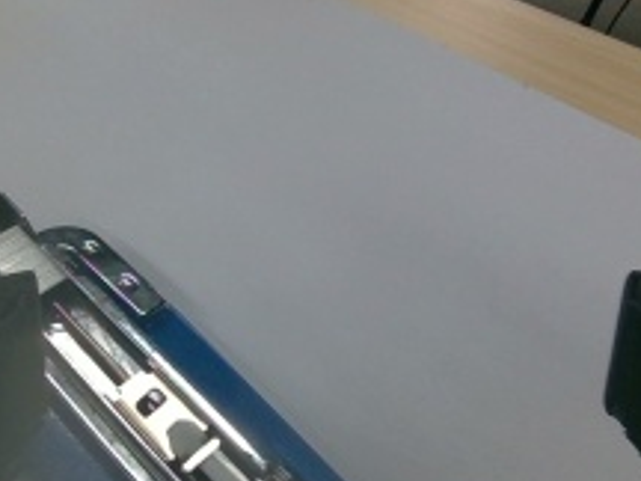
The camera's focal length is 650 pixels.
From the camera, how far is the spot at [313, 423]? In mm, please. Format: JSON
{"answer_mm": 169}
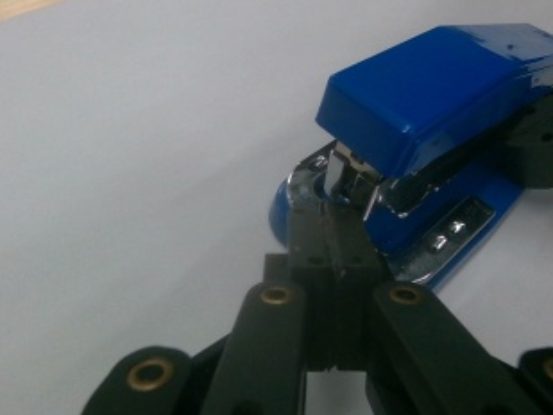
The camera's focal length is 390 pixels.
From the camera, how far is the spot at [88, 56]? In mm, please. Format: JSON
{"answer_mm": 184}
